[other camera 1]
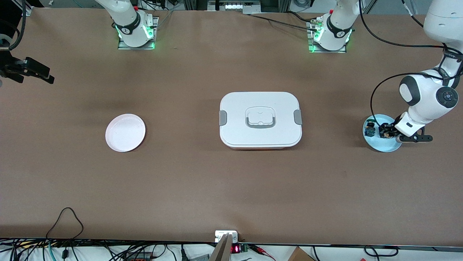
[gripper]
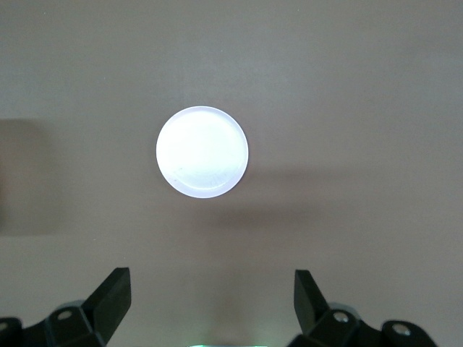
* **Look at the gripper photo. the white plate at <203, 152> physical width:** 0.187 meters
